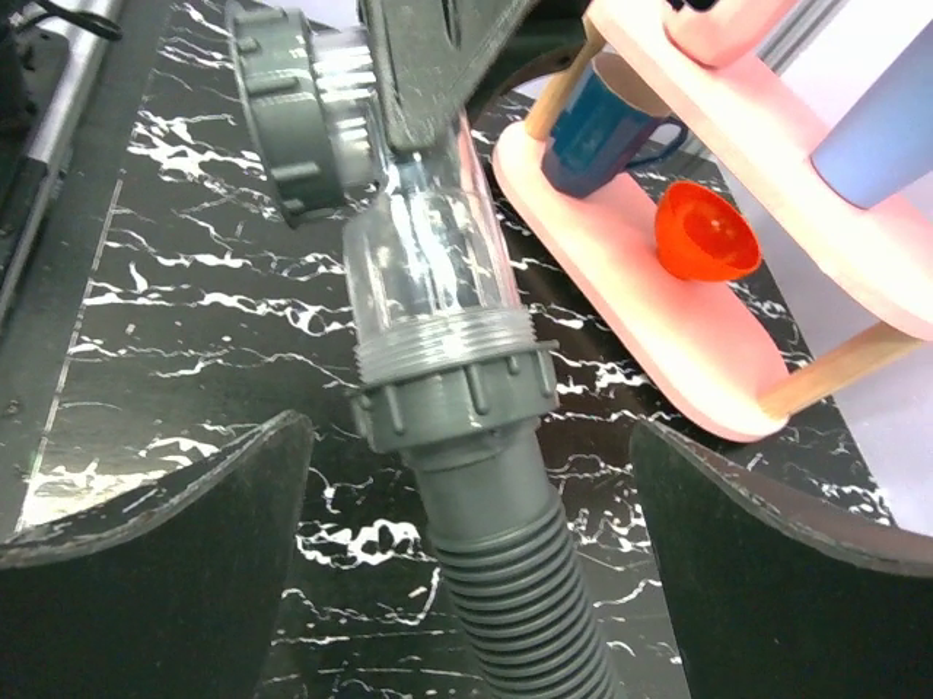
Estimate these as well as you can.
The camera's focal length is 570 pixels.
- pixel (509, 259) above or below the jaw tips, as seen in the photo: above
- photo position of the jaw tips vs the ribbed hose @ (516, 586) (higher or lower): higher
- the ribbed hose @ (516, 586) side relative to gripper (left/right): right
